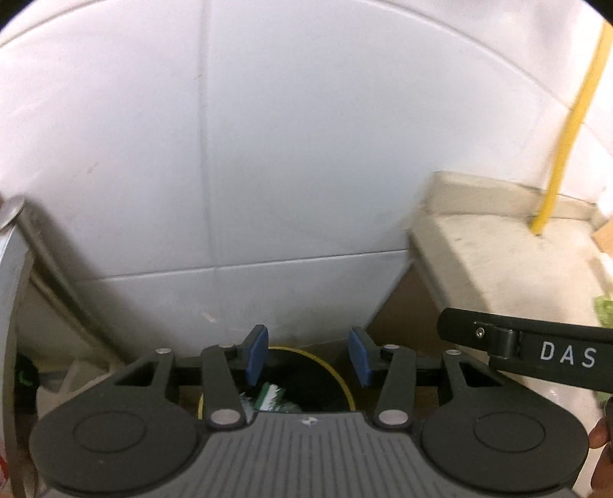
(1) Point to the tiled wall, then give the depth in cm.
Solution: (x=307, y=153), 20 cm
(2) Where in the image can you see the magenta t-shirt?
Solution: I can't tell, because I don't see any magenta t-shirt.
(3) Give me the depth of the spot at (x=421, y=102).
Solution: 18 cm
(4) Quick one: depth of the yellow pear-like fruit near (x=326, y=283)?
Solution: I don't see the yellow pear-like fruit anywhere in the frame.
